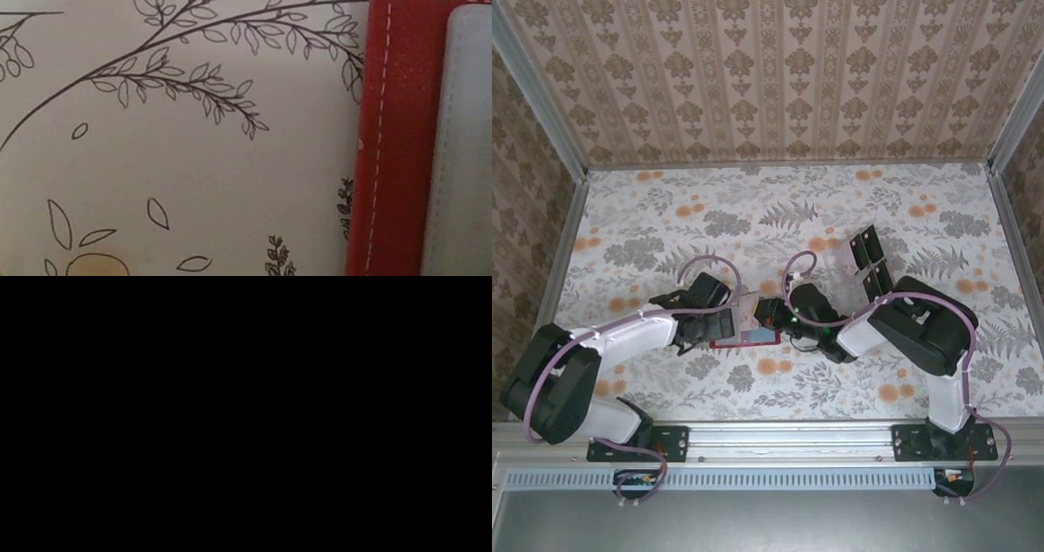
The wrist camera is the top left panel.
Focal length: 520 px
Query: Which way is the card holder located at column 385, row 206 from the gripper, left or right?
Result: right
